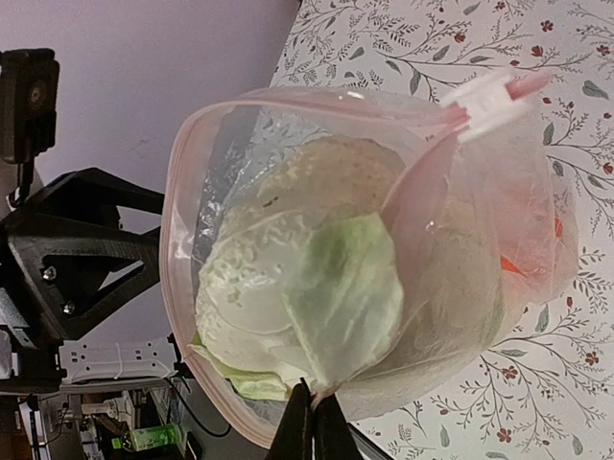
What's the camera-distance offset of the spot at pixel [119, 333] beyond the spot at pixel [123, 121]? 116 millimetres
From where the camera sits, does the spot at pixel [234, 36] lie nearer than the spot at pixel [113, 415]? (Y/N) Y
Compared with the spot at pixel [186, 36], is the spot at pixel [568, 159] farther from the camera? (Y/N) N
How far from the spot at pixel [119, 333] is the spot at pixel [113, 415]? 809 millimetres
